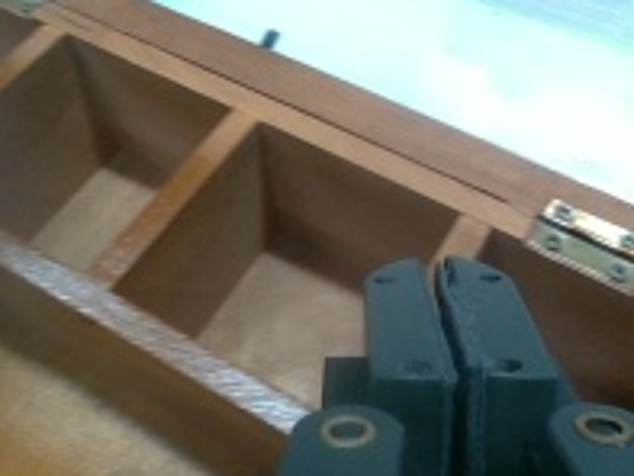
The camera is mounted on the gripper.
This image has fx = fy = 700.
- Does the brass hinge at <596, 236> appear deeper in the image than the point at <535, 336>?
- Yes.
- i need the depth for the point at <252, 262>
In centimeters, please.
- 20.7 centimeters.
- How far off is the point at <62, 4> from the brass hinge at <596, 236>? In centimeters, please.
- 15.9 centimeters.
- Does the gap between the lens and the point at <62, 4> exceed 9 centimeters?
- Yes.
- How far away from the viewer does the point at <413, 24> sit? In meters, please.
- 0.264 meters.
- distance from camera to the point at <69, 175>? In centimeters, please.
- 22.1 centimeters.
